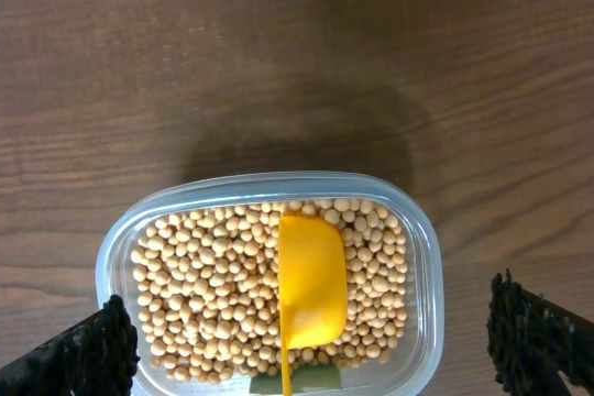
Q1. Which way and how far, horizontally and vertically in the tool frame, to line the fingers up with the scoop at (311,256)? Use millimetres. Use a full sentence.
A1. To center the scoop at (311,256) on the tool axis, the gripper moves 5 mm to the right and 23 mm down.

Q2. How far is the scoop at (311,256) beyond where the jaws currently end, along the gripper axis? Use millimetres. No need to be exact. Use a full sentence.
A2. The axial distance from the jaws to the scoop is 68 mm.

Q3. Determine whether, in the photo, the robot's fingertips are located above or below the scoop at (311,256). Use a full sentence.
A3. In the photo, the robot's fingertips are below the scoop at (311,256).

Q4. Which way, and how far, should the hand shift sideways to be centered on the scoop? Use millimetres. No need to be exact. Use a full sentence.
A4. Seen from the wrist camera, the scoop is offset from the fingertips by 5 mm to the right.

